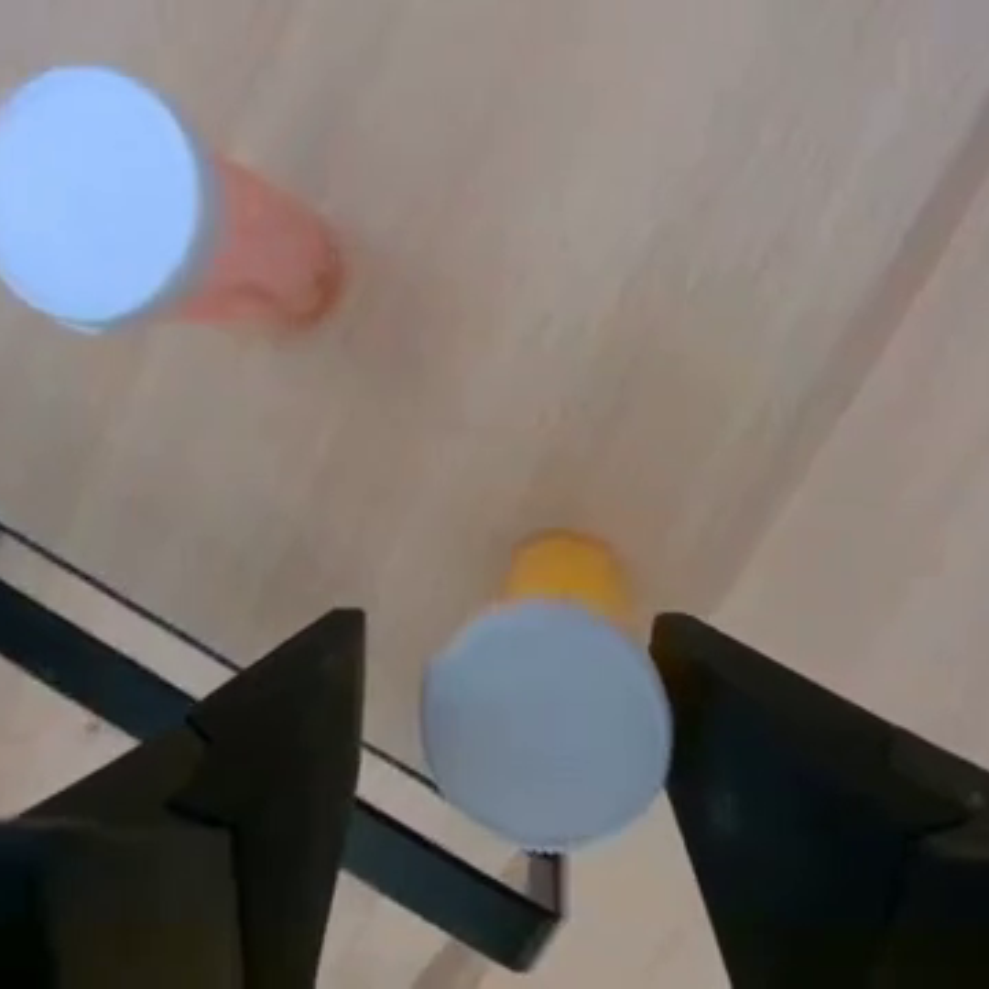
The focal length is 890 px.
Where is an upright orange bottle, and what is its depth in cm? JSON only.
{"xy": [548, 707], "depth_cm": 8.1}
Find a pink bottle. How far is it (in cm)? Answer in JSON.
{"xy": [138, 212], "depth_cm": 9.1}
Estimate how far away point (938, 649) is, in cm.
30.3
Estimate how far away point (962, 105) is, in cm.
13.7
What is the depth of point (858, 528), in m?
0.306
